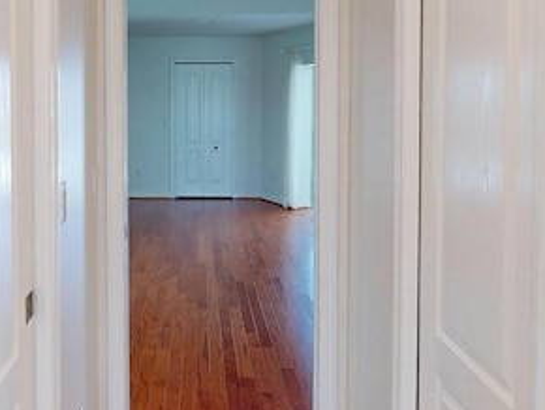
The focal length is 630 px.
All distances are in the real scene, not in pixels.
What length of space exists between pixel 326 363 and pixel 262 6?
5374 millimetres

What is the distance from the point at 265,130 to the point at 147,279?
4500 mm

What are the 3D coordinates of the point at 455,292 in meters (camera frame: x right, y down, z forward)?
(0.43, 0.20, 1.63)

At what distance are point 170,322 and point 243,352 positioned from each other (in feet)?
2.40

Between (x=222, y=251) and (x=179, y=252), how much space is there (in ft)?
1.51

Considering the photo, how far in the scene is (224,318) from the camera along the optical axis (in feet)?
15.3

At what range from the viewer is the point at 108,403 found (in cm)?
257

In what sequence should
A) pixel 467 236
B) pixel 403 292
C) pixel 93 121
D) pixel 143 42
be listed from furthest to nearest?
1. pixel 143 42
2. pixel 93 121
3. pixel 403 292
4. pixel 467 236

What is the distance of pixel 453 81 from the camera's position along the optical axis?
159 cm

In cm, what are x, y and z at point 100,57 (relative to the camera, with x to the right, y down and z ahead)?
(-66, -56, 231)

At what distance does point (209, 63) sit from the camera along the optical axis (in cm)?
946

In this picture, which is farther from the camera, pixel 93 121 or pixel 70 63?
pixel 93 121

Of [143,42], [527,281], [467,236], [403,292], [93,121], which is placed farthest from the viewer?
[143,42]

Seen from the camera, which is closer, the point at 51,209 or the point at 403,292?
the point at 51,209

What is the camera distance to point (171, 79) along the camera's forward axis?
944 centimetres

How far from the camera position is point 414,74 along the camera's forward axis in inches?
71.5

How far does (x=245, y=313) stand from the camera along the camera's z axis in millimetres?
4804

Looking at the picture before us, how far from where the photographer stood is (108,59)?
2328mm

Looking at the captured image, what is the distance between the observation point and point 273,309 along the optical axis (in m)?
4.90

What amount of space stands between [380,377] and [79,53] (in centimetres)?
141

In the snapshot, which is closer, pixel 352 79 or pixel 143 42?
pixel 352 79

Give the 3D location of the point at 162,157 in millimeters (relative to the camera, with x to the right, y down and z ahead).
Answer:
(-1715, -750, 9694)

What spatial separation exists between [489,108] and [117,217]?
1519mm
